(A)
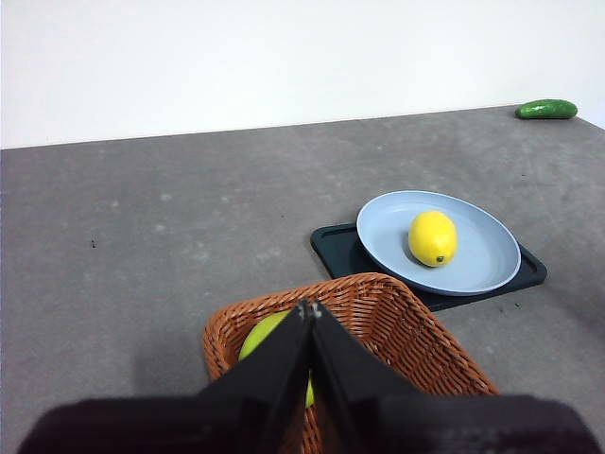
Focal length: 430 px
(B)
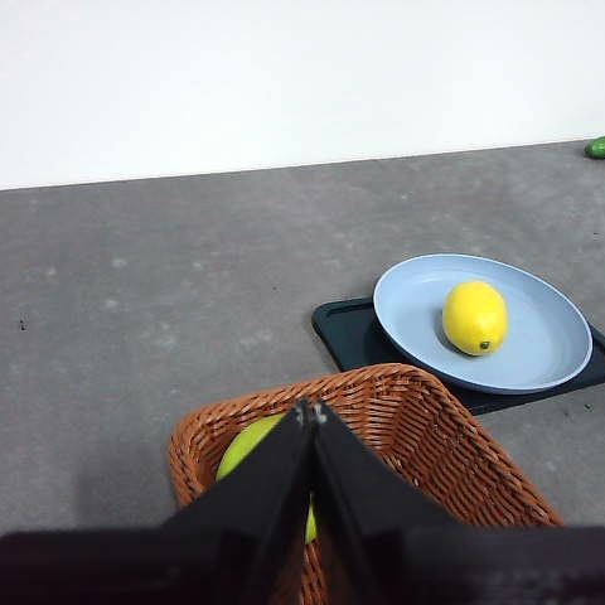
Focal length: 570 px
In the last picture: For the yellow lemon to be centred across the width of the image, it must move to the left.
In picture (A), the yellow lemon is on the right.
